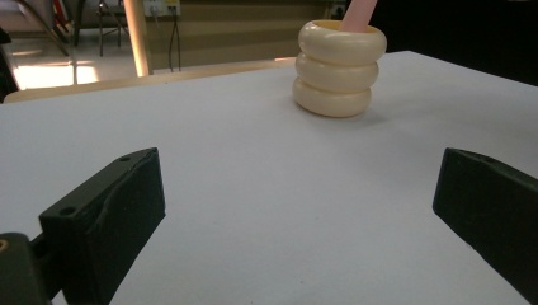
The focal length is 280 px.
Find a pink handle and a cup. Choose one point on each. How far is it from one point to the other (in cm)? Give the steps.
Pink handle: at (355, 22), depth ≈ 31.5 cm
Cup: at (336, 69), depth ≈ 30.7 cm
Offset in the image plane ≈ 6.2 cm
Depth offset = 31.5 − 30.7 = 0.8 cm
Total distance = √(offset in the image plane² + depth offset²) = √(6.2² + 0.8²) = 6.3 cm
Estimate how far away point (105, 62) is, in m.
2.60
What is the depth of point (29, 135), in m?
0.26
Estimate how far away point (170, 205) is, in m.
0.20
